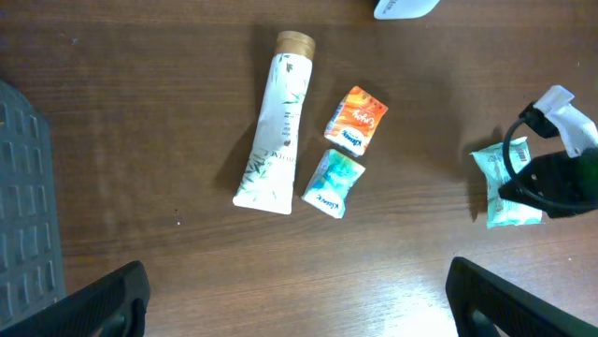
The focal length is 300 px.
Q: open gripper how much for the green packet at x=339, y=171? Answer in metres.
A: 0.045
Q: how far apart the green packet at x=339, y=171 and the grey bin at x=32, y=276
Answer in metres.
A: 0.314
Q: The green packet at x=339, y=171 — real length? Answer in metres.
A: 0.070
